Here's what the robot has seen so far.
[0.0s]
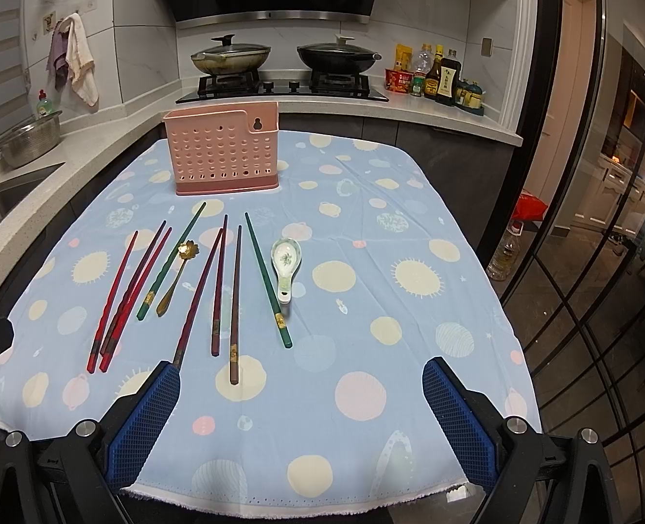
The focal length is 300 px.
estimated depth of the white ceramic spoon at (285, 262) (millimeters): 362
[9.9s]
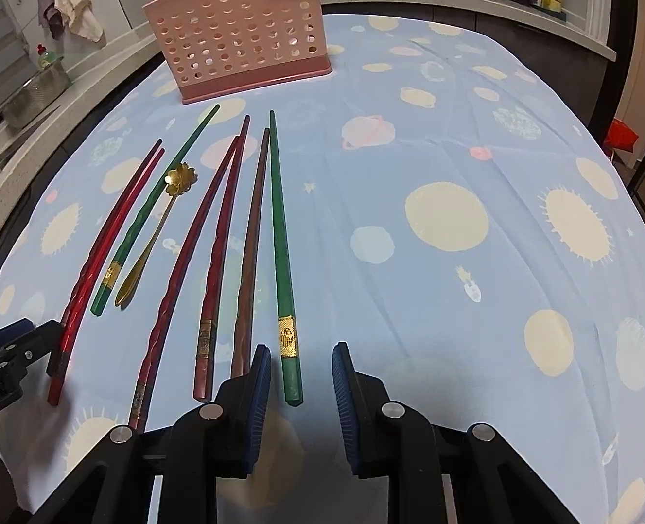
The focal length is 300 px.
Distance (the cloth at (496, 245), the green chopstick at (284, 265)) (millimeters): 118
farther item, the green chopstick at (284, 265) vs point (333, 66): point (333, 66)
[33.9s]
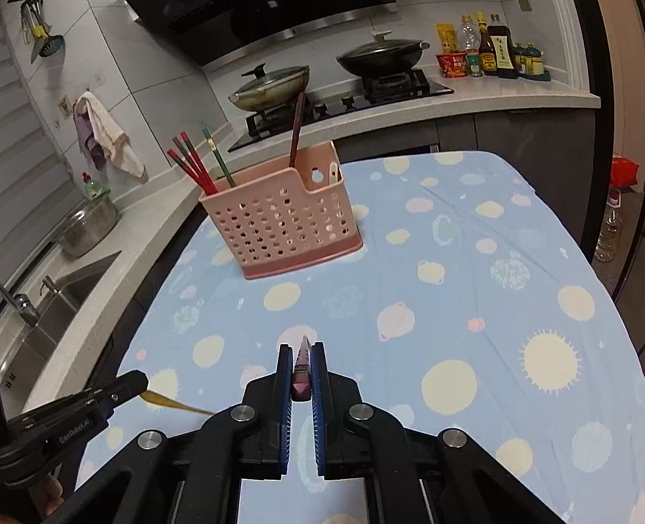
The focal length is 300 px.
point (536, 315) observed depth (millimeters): 252
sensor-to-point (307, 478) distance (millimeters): 206
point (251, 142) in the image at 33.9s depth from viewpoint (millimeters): 909
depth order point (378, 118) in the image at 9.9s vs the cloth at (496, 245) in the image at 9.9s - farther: point (378, 118) in the image at 9.9s
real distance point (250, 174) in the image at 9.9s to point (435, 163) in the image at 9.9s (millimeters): 129
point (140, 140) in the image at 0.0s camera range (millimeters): 712
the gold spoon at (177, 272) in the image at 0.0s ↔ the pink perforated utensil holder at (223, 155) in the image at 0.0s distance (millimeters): 216
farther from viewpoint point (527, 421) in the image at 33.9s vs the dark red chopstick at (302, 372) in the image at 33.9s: point (527, 421) in the image at 33.9s
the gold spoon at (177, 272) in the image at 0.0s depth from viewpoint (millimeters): 340
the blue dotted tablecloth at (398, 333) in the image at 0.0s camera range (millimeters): 300
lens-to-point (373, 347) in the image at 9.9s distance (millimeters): 128
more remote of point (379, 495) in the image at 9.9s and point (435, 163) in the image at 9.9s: point (435, 163) in the image at 9.9s
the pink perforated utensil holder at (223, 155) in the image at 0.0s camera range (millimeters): 450
